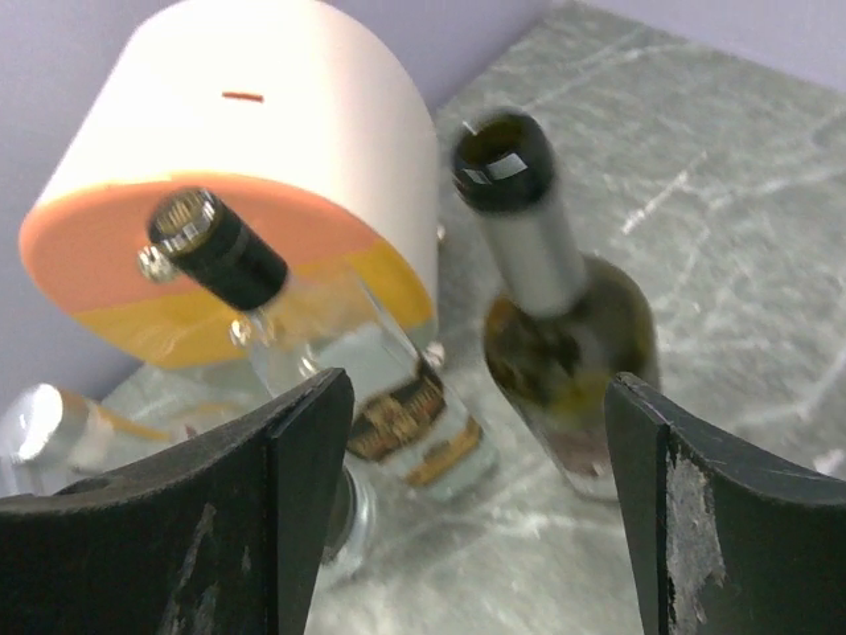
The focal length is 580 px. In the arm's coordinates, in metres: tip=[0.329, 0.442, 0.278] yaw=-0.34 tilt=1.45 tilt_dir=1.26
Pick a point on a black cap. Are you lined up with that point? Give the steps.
Black cap: at (202, 237)
Going straight down, the gripper lands at: (603, 563)
Gap right in the image: about -0.099 m
Gap up in the image: about 0.065 m
Image right, in the arm's axes = (cos(yaw), sin(yaw)) = (cos(-0.34), sin(-0.34)) = (0.943, -0.333)
Image up, in the arm's axes = (-sin(yaw), cos(yaw)) = (0.333, 0.943)
Move = gap right * image right + gap up * image up = -0.099 * (0.943, -0.333) + 0.065 * (0.333, 0.943) = (-0.072, 0.094) m
New position = tip + move = (0.329, 0.442) + (-0.072, 0.094) = (0.257, 0.536) m
Distance to move = sqrt((-0.072)^2 + 0.094^2) = 0.118 m
Lined up (within 0.02 m)? 0.118 >= 0.02, so no
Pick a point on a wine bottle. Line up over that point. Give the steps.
Wine bottle: at (569, 334)
Going straight down, the gripper lands at: (603, 563)
Gap right in the image: about 0.017 m (measured in the arm's xy plane; from this camera angle, the point appears left of the landing spot)
Gap up in the image: about 0.045 m
Image right, in the arm's axes = (cos(yaw), sin(yaw)) = (cos(-0.34), sin(-0.34)) = (0.943, -0.333)
Image up, in the arm's axes = (-sin(yaw), cos(yaw)) = (0.333, 0.943)
Move = gap right * image right + gap up * image up = 0.017 * (0.943, -0.333) + 0.045 * (0.333, 0.943) = (0.031, 0.037) m
New position = tip + move = (0.329, 0.442) + (0.031, 0.037) = (0.360, 0.479) m
Distance to move = sqrt(0.031^2 + 0.037^2) = 0.048 m
Lined up already (within 0.02 m)? 0.048 >= 0.02, so no
